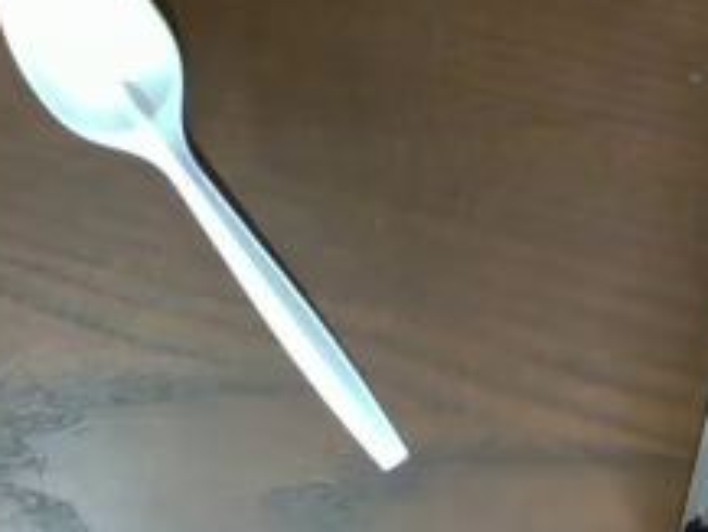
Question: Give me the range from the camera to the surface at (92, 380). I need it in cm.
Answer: approximately 27.6 cm

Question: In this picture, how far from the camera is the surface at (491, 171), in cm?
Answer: approximately 28.5 cm

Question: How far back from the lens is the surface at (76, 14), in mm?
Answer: approximately 260 mm

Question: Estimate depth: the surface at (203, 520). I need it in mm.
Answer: approximately 283 mm

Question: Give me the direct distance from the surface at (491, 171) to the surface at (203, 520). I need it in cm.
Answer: approximately 11.9 cm

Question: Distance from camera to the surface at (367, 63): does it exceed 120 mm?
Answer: yep

